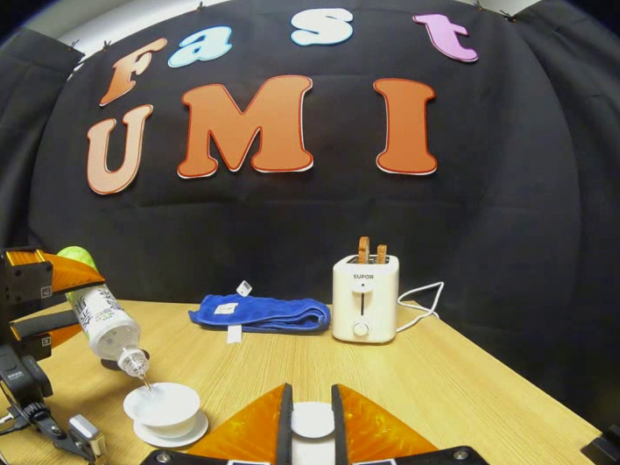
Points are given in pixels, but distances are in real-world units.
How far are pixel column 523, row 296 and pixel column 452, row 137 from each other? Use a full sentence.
The 3D distance between pixel column 523, row 296 and pixel column 452, row 137 comes to 49.6 centimeters.
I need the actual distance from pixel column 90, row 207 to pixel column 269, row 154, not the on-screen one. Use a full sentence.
Going straight from pixel column 90, row 207 to pixel column 269, row 154 covers 62.3 centimeters.
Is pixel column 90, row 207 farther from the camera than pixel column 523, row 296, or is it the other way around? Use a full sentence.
Of the two, pixel column 90, row 207 and pixel column 523, row 296, the farther is pixel column 90, row 207.
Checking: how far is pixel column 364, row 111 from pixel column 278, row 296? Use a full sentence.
Going straight from pixel column 364, row 111 to pixel column 278, row 296 covers 57.5 centimeters.
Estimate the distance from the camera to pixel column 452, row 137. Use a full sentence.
Seen from the camera, pixel column 452, row 137 lies at a depth of 59.7 centimeters.
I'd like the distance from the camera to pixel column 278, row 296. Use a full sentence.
The distance between the camera and pixel column 278, row 296 comes out to 70.0 centimeters.
